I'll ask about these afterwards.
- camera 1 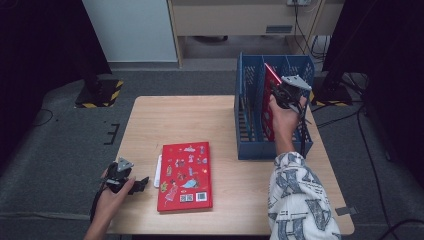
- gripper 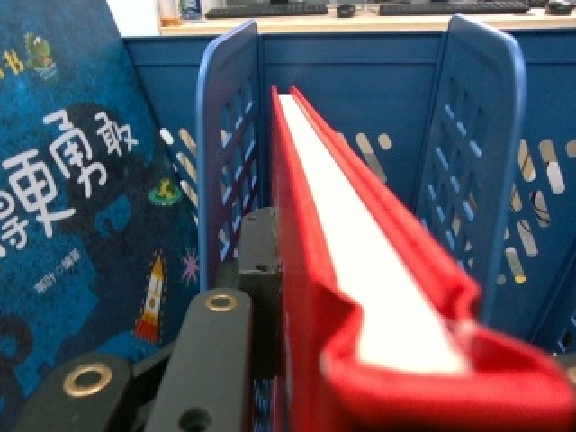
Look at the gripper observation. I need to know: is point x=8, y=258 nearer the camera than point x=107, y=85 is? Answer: yep
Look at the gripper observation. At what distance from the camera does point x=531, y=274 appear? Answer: 0.223 m
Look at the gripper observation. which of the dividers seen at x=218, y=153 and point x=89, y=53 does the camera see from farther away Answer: point x=89, y=53
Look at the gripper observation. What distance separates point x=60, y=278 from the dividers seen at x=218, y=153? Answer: 0.075 m
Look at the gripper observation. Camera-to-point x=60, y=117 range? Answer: 0.143 m
